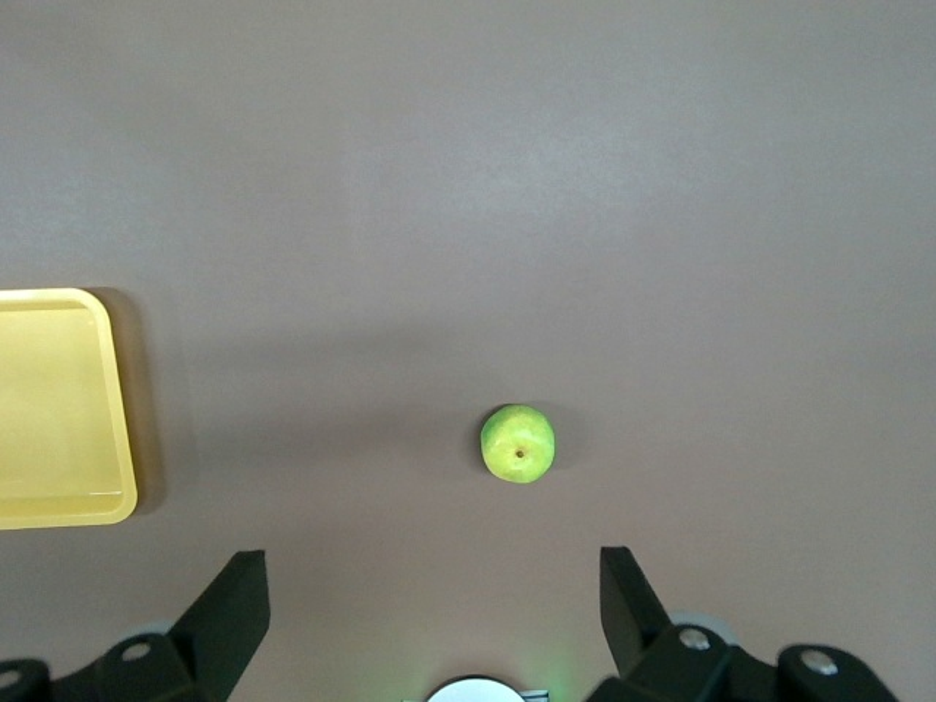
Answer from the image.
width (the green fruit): 7.5 centimetres
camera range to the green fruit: 58.6 centimetres
